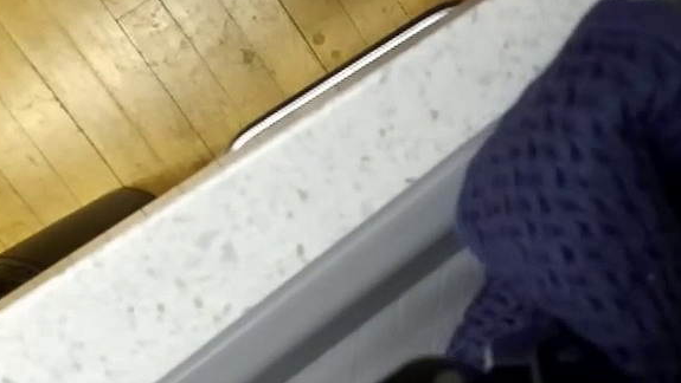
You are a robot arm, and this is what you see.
<question>Let me know the depth of point [141, 268]. [cm] Digits only.</question>
<answer>19.4</answer>
<question>Please tell me the depth of point [376, 169] as seen from the camera. [cm] Digits only.</question>
<answer>18.3</answer>
<question>Give the depth of point [133, 298] relative to the camera. [cm] Digits only.</question>
<answer>19.6</answer>
<question>Along the viewing direction, how far away is point [256, 38] in cm? Digits only.</question>
<answer>105.0</answer>
<question>Depth reading at point [289, 216] in cm? Digits only.</question>
<answer>18.7</answer>
